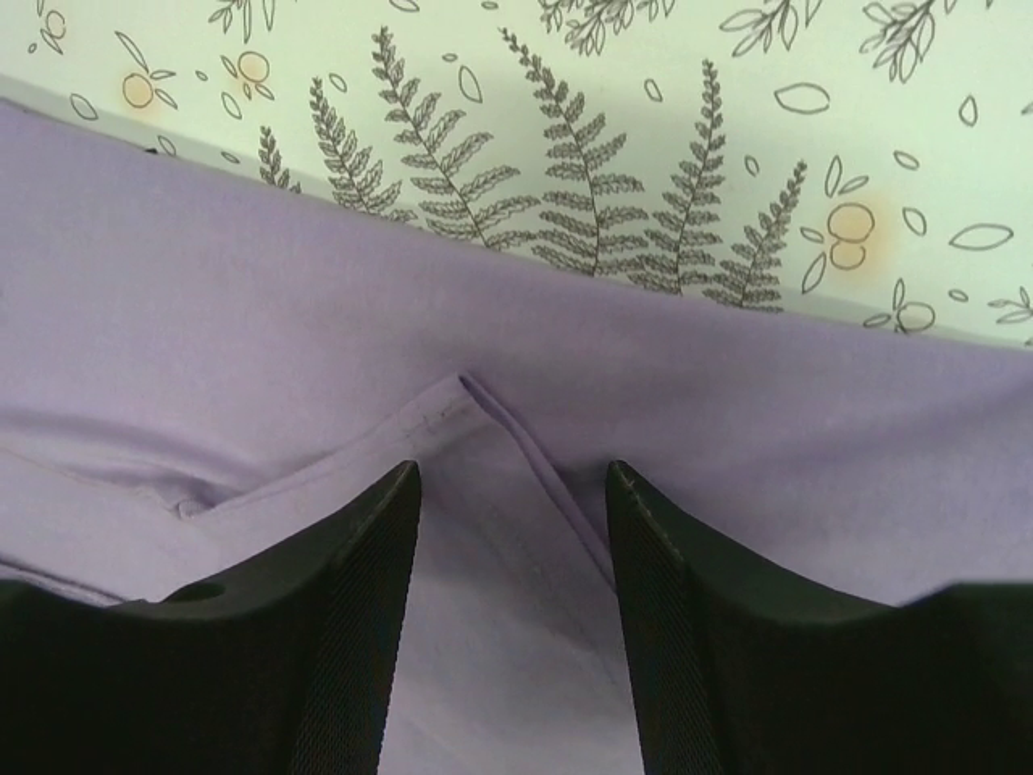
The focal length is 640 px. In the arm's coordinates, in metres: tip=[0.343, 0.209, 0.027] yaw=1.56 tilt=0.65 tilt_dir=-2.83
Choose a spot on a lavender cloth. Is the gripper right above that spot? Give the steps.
Lavender cloth: pixel (213, 323)
Where the gripper would land: (516, 468)
Gap right in the picture ≈ -0.080 m
Gap up in the picture ≈ 0.032 m
Picture right, in the arm's axes = (cos(yaw), sin(yaw)) = (cos(1.56), sin(1.56)) = (0.011, 1.000)
Picture up, in the arm's axes = (-sin(yaw), cos(yaw)) = (-1.000, 0.011)
Move = gap right × picture right + gap up × picture up = -0.080 × (0.011, 1.000) + 0.032 × (-1.000, 0.011) = (-0.033, -0.080) m
Target = tip + move = (0.343, 0.209) + (-0.033, -0.080) = (0.310, 0.129) m
Distance to move = √((-0.033)² + (-0.080)²) = 0.087 m
Lined up (within 0.02 m)? 0.087 ≥ 0.02, so no
